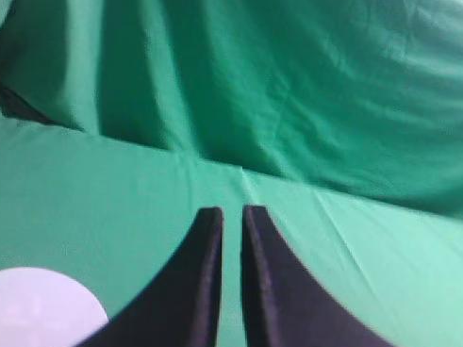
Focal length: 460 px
Would you say the round white plate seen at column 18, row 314 is less than 80 cm from the gripper's fingertips? Answer yes or no.
Answer: Yes.
